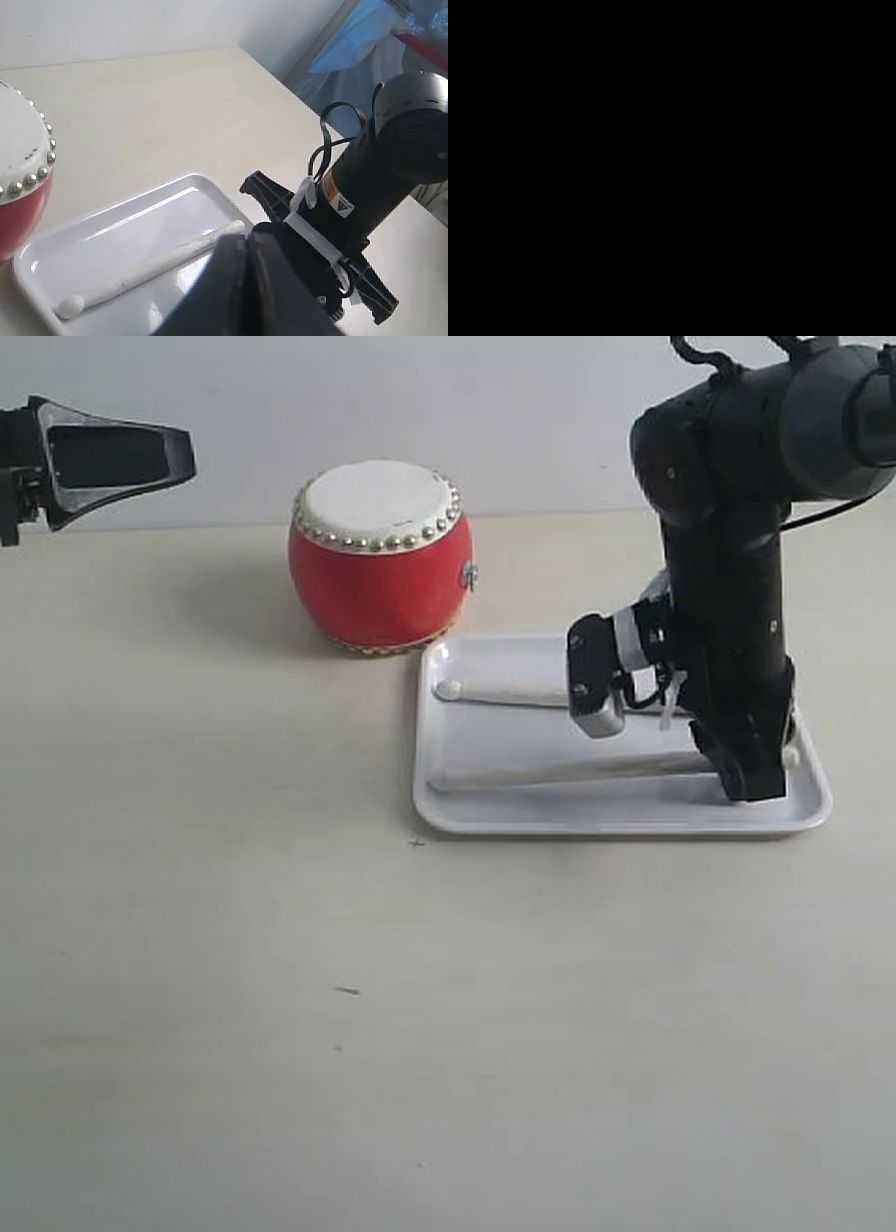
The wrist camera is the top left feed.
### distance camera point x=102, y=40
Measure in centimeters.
About 60.8 cm.

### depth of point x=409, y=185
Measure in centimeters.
About 32.8 cm.

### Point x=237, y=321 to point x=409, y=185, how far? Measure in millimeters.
About 276 mm.

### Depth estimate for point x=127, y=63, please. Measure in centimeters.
About 67.0 cm.

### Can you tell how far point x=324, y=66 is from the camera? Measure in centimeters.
About 150.7 cm.

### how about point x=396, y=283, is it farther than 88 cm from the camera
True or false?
False.

